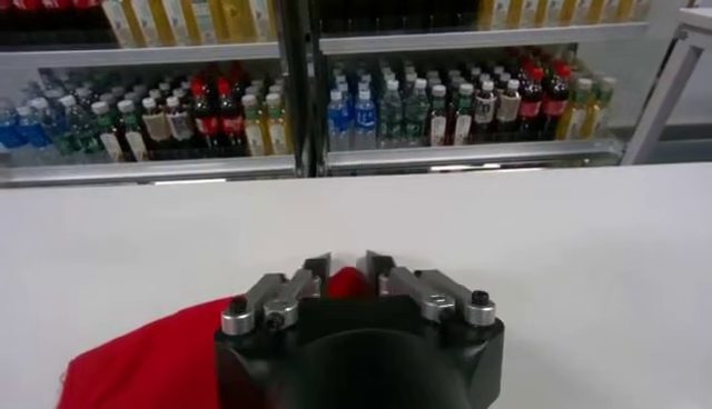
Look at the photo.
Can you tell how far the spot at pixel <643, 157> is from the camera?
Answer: 96.4 cm.
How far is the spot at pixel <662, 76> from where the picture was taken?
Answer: 87.1 cm.
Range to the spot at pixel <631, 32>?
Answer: 93.7 cm.
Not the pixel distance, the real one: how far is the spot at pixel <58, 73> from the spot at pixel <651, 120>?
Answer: 157.7 cm.
